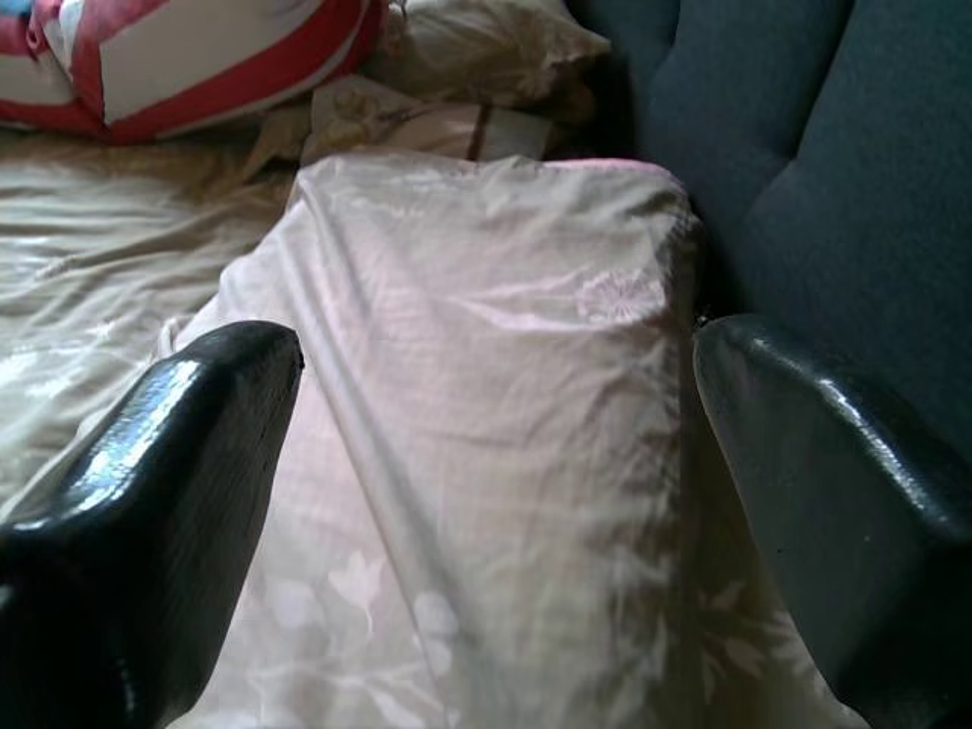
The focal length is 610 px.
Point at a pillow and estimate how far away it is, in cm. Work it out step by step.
Location: (483, 52)
Edges: (375, 53), (603, 53)
Size in the image = 603 − 375 = 228 px
Real size ≈ 26.1 cm
Distance from the camera = focal length × real size ÷ size in the image = 610 × 26.1 ÷ 228 = 69.8 cm
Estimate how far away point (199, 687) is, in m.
0.07
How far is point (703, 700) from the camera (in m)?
0.33
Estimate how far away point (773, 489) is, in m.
0.08
